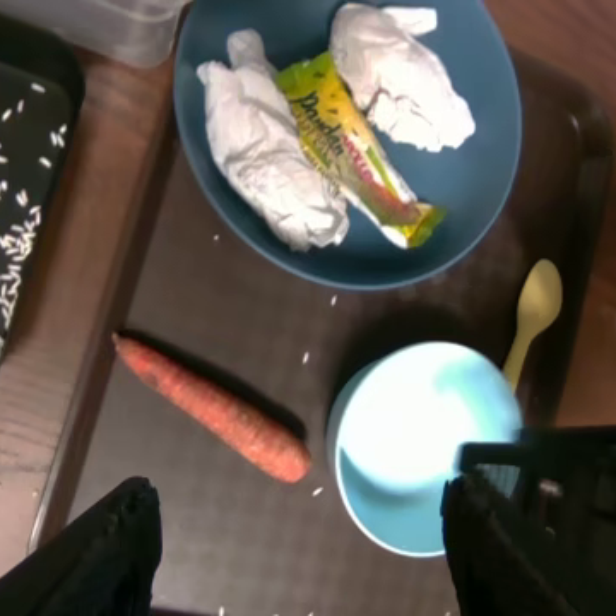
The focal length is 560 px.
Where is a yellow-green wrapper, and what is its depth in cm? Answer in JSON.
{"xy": [355, 146], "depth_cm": 33.4}
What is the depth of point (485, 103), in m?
0.34
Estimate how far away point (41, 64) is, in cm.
29.4
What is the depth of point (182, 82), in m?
0.28
